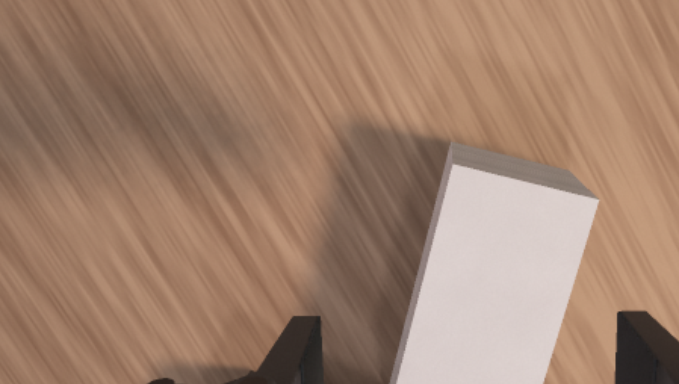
> When you look at this photo, can you tell me which of the two, the point at (x=334, y=3) or the block at (x=483, y=324), is positioned farther away from the camera that took it?
I think the point at (x=334, y=3).
> From the point at (x=244, y=62), how far is the block at (x=483, y=324), in centimetres? A rough figure will do.
It's about 14 cm.
> Depth of the point at (x=601, y=357) from the viewer, in centimetres? A rough figure will do.
27 cm from the camera.
> Compared with the point at (x=26, y=283), is the point at (x=458, y=303) closer to the camera? True or false?
true
> What's the distance from my viewpoint to the point at (x=495, y=55), in centimetres? A rough figure will do.
It's 26 cm away.
> Let me check the distance from the point at (x=366, y=372) to the point at (x=601, y=357). Give it in centimetres. A rough figure will do.
Close to 10 cm.
> Please tell me the depth of the point at (x=244, y=62) as seen from the camera. Give it in centimetres. A rough figure will do.
It's roughly 27 cm from the lens.
> how far apart the point at (x=458, y=303) and the point at (x=495, y=55)
Give it in centimetres. A rough figure will do.
approx 10 cm
